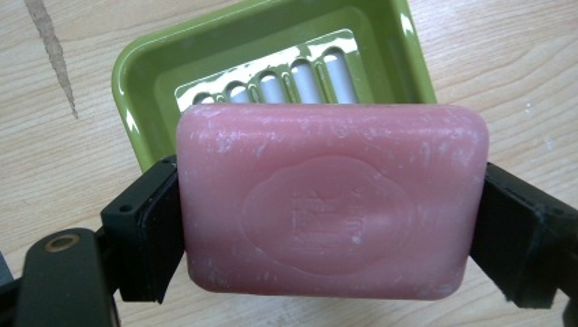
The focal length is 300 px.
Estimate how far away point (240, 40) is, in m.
0.14
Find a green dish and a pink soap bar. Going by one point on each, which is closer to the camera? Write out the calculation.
Green dish: pixel (179, 67), depth ≈ 14.1 cm
Pink soap bar: pixel (331, 190), depth ≈ 6.3 cm
Depths: 6.3 < 14.1
Answer: pink soap bar
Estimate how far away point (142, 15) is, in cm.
15.6
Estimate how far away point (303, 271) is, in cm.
6.9
